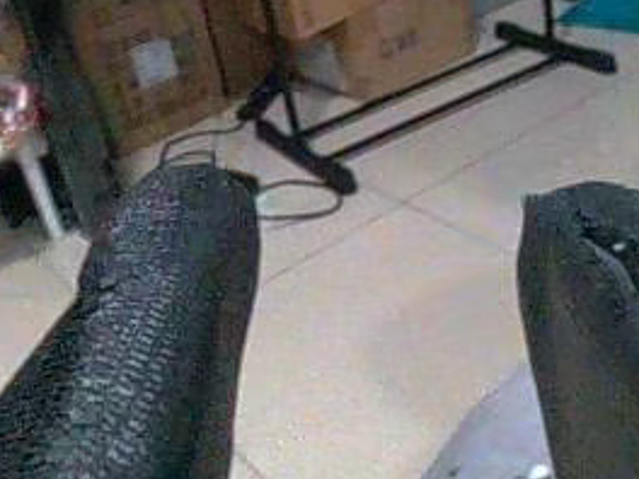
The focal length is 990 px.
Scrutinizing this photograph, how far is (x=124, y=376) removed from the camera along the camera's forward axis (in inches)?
2.56

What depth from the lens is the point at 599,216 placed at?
8.7cm

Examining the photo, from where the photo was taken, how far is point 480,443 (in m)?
0.829

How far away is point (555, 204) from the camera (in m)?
0.094
